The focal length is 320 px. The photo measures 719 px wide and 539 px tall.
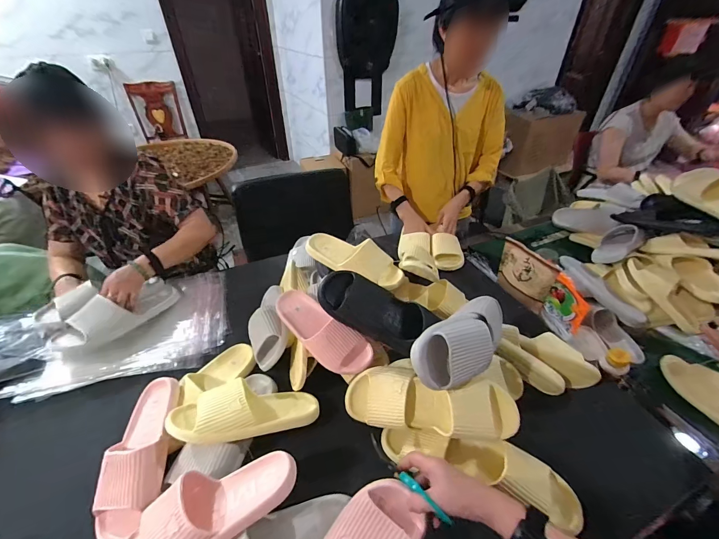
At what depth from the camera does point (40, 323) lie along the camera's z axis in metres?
0.770

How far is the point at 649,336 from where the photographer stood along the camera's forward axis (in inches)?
37.77

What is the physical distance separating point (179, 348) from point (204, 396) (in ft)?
0.818

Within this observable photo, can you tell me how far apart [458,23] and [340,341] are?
39.87 inches

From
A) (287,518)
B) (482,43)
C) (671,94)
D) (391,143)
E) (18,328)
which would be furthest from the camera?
(671,94)

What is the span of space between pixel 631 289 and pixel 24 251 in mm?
2320

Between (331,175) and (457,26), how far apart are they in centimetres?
68.2

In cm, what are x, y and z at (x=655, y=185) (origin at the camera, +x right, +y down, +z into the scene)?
(135.7, -38.5, 144.9)

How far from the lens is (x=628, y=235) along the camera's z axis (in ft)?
3.722

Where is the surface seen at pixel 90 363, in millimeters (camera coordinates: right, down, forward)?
(-637, 224, 750)

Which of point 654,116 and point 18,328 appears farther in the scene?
point 654,116

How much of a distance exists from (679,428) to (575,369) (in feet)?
1.127

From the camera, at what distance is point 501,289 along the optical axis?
1.027 meters

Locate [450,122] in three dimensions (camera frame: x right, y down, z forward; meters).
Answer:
(0.314, -0.506, 1.084)

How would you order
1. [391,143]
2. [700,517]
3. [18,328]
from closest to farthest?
[700,517]
[18,328]
[391,143]

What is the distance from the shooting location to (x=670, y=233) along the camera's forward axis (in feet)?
3.247

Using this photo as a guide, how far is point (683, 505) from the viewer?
0.607 meters

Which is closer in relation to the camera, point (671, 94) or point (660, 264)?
point (660, 264)

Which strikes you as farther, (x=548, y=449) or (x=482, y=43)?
(x=482, y=43)

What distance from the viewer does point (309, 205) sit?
1.398m

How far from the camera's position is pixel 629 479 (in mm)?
656

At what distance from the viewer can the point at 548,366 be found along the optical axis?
66.3 cm

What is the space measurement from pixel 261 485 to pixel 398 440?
250mm
